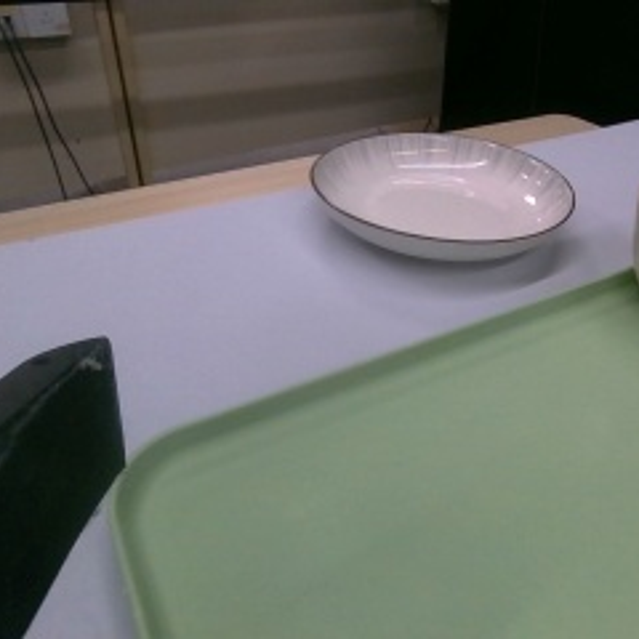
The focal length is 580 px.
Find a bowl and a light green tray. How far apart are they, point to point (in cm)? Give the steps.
Bowl: at (443, 195), depth ~ 44.2 cm
Light green tray: at (440, 496), depth ~ 22.7 cm
Offset in the image plane ~ 16.9 cm
Depth offset = 44.2 - 22.7 = 21.5 cm
Total distance = sqrt(offset in the image plane**2 + depth offset**2) = sqrt(16.9**2 + 21.5**2) = 27.3 cm
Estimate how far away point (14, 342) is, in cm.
30.0
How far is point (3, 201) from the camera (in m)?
1.403
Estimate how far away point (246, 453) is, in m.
0.239
